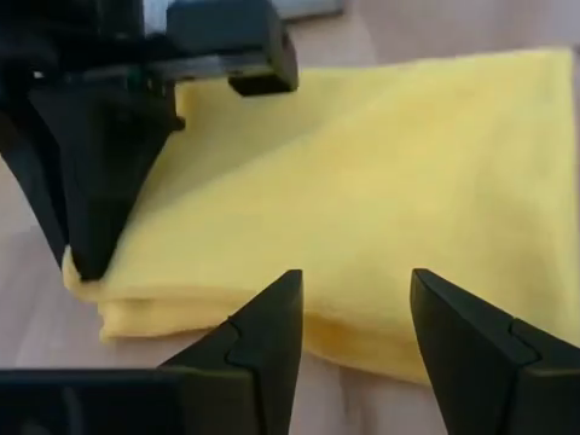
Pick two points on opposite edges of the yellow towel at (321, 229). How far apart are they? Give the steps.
Real span ~ 17.9 cm
Opposite edges: (119, 247), (575, 207)
Span in pixels = sqrt((575 - 119)**2 + (247 - 207)**2) = 458 px
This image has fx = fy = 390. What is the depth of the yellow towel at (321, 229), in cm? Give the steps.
Depth = focal length * real span / span in pixels = 390 * 17.9 / 458 = 15.2 cm
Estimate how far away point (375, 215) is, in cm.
15.0
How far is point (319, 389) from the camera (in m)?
0.133
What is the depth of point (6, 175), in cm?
26.2
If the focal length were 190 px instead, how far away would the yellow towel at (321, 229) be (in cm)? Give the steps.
Depth = focal length * real span / span in pixels = 190 * 17.9 / 458 = 7.4 cm
